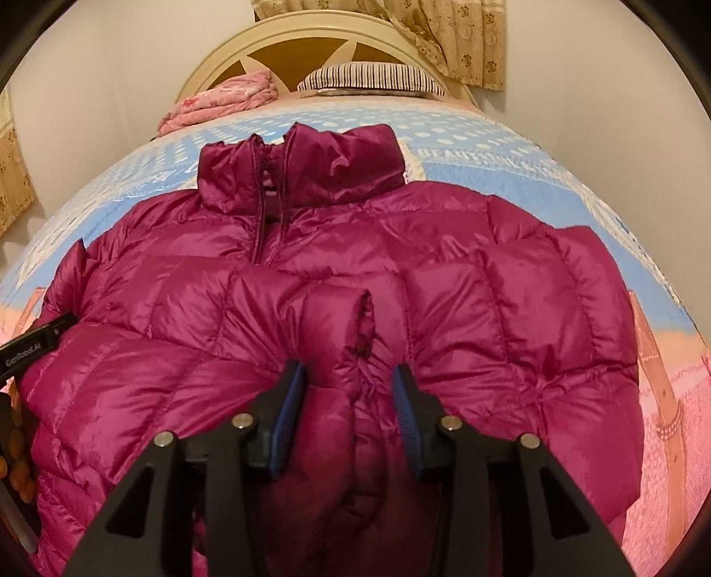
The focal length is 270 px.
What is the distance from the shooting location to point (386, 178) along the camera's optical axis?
0.680 feet

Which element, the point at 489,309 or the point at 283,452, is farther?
the point at 489,309

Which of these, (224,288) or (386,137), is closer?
(224,288)

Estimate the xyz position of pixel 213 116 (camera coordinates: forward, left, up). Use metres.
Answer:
(0.875, 0.587, 0.823)

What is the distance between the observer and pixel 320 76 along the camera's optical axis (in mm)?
906

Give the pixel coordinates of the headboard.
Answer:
(310, 48)

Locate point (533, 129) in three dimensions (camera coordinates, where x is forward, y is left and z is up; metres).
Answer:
(1.158, -1.162, 1.101)

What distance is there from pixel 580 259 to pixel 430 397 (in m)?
0.122

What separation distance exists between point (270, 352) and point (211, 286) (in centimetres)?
4.9

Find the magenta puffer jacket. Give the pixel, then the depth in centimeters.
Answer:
(337,248), 16.7 centimeters

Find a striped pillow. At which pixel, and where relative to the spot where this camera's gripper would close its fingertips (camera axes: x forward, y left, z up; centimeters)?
(368, 75), offset (75.8, -8.9, 104.6)

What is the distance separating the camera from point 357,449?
9.0cm

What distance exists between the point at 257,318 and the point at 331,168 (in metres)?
0.127

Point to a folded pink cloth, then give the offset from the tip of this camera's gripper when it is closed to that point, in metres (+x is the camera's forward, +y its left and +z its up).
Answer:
[221, 102], offset (0.746, 0.562, 0.937)

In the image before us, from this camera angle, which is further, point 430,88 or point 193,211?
point 430,88

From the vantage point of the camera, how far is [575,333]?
0.097 meters

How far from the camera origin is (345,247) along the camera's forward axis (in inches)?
6.57

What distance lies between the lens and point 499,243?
6.28 inches

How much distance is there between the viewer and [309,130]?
6.76 inches

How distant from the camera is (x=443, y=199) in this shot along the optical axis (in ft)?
0.663

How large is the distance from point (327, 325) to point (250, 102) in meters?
1.274
